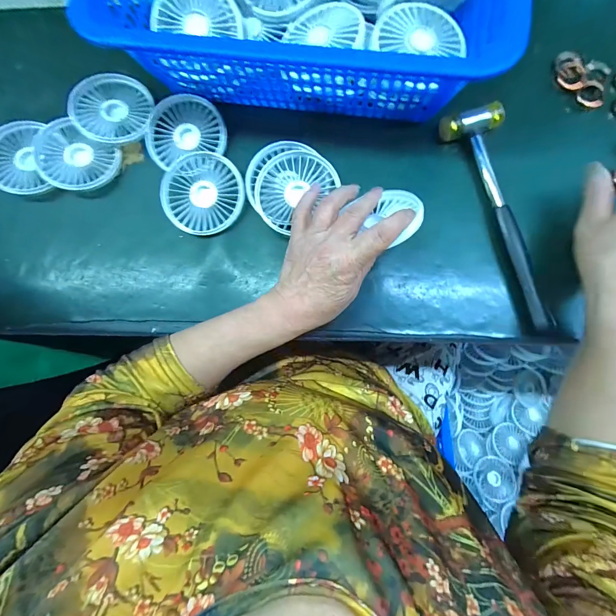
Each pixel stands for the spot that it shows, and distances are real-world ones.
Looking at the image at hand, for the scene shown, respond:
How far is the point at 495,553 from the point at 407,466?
7.2cm

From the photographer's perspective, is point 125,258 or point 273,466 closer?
point 273,466

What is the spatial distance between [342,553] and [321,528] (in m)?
0.016

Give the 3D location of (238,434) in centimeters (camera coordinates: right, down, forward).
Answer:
(-4.9, 8.8, 22.8)

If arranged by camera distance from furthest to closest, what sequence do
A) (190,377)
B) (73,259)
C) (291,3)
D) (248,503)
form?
(73,259) → (291,3) → (190,377) → (248,503)

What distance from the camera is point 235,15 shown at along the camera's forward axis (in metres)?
0.331

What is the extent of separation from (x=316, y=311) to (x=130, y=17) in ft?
1.134

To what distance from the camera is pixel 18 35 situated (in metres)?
0.403

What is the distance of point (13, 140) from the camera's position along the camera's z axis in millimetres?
384

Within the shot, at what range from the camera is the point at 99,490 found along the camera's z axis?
17.8 cm

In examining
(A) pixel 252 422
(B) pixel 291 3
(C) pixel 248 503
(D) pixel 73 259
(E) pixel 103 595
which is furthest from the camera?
(D) pixel 73 259

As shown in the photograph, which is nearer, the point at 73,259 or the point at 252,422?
the point at 252,422

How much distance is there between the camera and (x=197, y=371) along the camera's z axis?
11.77 inches

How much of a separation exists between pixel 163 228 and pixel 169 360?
0.158m

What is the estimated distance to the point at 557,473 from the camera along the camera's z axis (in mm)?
302

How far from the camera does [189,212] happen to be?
0.366m

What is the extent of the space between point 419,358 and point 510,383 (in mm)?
369

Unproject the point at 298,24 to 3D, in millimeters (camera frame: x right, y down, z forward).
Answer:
(-10, -297, 343)

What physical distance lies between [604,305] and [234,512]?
0.323 meters

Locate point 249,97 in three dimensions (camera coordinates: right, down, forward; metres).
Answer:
(-0.065, -0.232, 0.360)

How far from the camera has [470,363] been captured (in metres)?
0.741

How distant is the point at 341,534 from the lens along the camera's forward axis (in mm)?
183

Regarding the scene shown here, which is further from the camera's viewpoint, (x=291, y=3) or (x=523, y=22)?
(x=291, y=3)
